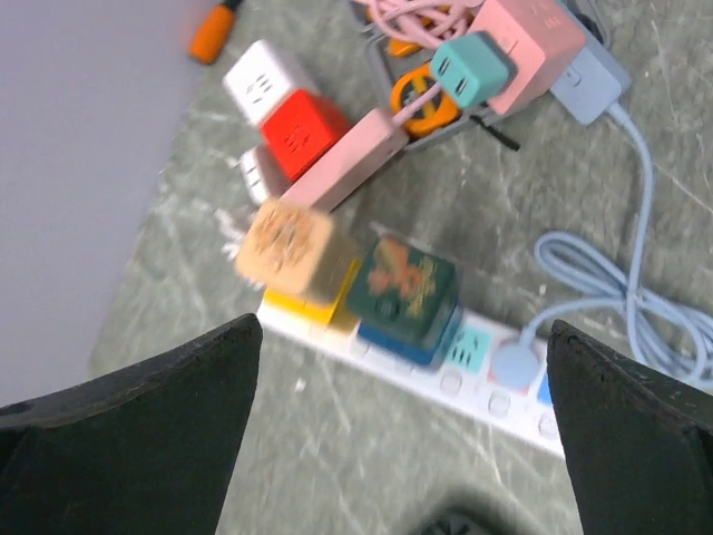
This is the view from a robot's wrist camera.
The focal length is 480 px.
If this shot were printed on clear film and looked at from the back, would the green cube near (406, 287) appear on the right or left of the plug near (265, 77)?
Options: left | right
left

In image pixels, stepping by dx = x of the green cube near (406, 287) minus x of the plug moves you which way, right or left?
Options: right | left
right

